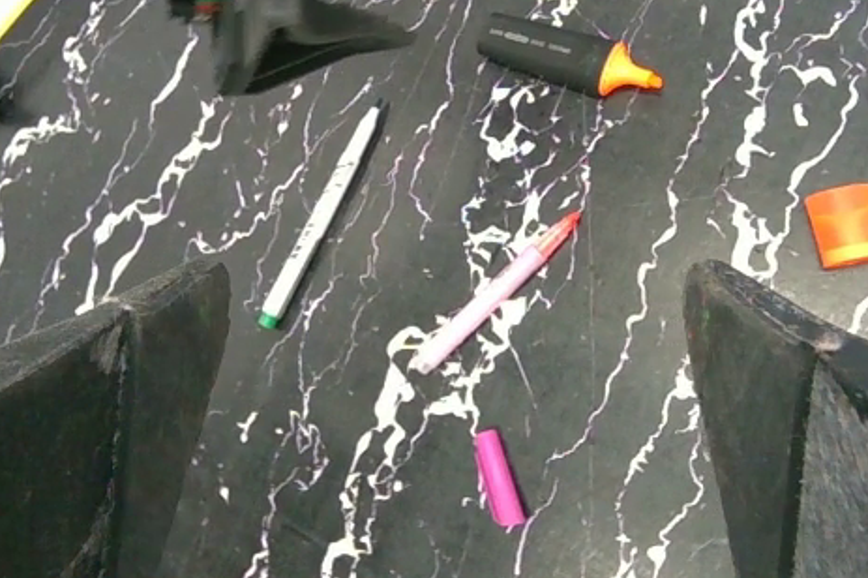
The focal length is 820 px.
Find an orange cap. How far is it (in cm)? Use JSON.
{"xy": [842, 207], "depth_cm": 33.7}
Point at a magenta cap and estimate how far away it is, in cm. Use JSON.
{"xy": [501, 494], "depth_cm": 35.6}
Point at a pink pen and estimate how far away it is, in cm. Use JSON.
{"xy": [450, 334], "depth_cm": 38.5}
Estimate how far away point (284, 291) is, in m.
0.423
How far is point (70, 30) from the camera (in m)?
0.546
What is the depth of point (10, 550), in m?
0.081
